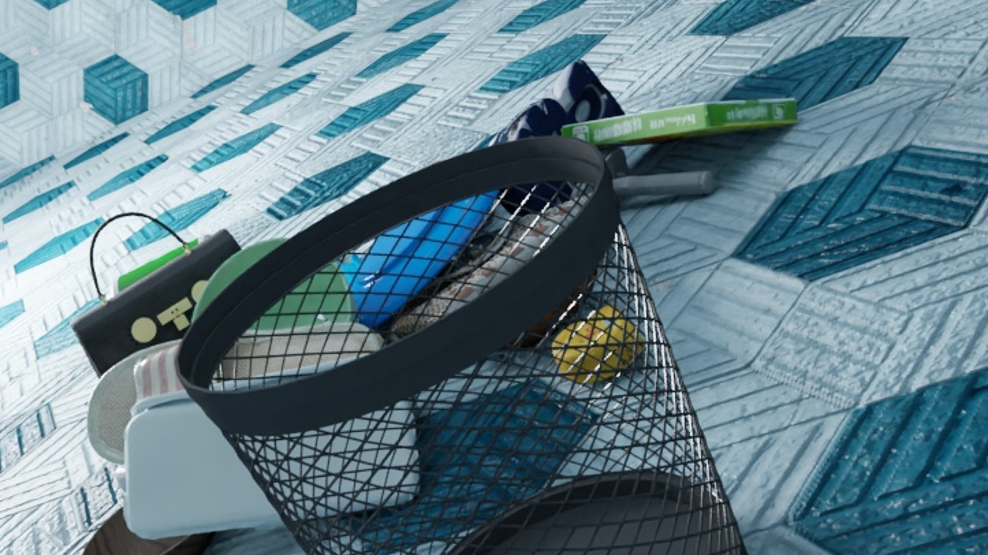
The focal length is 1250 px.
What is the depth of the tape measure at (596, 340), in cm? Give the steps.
Edges: (558, 371), (636, 326)
True span parallel to the image plane ≈ 6.3 cm
Span in the image = √((636 − 558)² + (371 − 326)²) = 90 px
Distance = focal length × true span ÷ span in the image = 1250 × 6.3 ÷ 90 = 87.5 cm
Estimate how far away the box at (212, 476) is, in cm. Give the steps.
Edges: (124, 469), (415, 443)
True span parallel to the image plane ≈ 21.1 cm
Span in the image = √((415 − 124)² + (469 − 443)²) = 292 px
Distance = focal length × true span ÷ span in the image = 1250 × 21.1 ÷ 292 = 90.3 cm
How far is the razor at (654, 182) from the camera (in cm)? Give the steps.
Edges: (604, 158), (717, 186)
True span parallel to the image plane ≈ 10.2 cm
Span in the image = √((717 − 604)² + (186 − 158)²) = 116 px
Distance = focal length × true span ÷ span in the image = 1250 × 10.2 ÷ 116 = 109.9 cm
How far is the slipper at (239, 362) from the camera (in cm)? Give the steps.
Edges: (91, 443), (360, 325)
True span parallel to the image plane ≈ 23.6 cm
Span in the image = √((360 − 91)² + (443 − 325)²) = 294 px
Distance = focal length × true span ÷ span in the image = 1250 × 23.6 ÷ 294 = 100.3 cm
